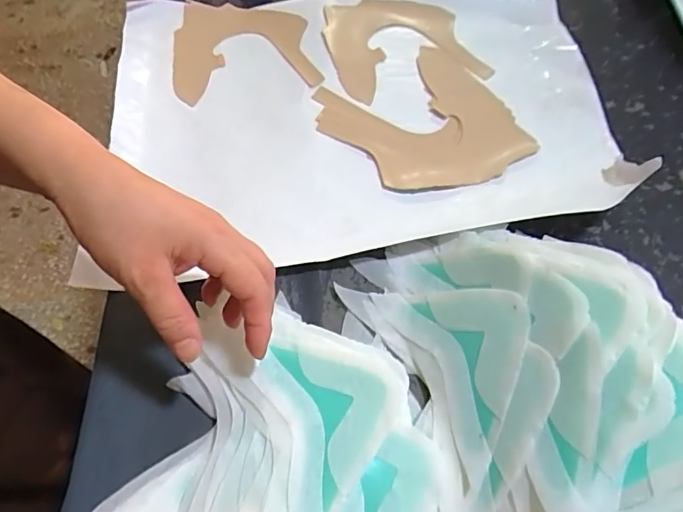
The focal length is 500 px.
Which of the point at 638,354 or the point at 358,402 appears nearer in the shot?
the point at 638,354

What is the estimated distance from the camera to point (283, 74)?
53.6 centimetres

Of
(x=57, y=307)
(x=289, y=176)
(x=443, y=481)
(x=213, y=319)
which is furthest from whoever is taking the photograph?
(x=57, y=307)

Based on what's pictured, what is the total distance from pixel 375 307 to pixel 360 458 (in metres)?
0.124

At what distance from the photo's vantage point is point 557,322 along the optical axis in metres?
0.305

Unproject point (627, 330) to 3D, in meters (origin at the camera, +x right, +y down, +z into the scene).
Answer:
(0.166, 0.043, 0.288)

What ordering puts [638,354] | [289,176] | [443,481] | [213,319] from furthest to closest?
[289,176]
[213,319]
[443,481]
[638,354]

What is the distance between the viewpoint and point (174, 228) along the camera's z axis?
10.97 inches

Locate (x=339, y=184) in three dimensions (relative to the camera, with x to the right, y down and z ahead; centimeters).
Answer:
(-0.2, -6.7, 46.3)

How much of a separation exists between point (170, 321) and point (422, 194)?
0.251 m

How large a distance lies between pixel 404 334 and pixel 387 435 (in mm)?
89

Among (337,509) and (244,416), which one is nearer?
(337,509)

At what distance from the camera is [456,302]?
0.362 meters

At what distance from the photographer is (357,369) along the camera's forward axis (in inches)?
13.28

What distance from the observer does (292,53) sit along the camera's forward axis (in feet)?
1.804

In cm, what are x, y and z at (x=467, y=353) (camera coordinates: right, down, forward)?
(8.6, 6.7, 34.0)

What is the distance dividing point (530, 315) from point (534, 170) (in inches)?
7.33

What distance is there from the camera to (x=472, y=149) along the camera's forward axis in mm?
465

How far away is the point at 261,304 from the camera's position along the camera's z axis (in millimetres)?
302

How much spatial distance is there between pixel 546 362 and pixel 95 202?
10.80 inches

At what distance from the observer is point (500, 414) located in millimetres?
313

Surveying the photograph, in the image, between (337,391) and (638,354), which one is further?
(337,391)

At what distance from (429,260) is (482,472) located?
16.3 cm
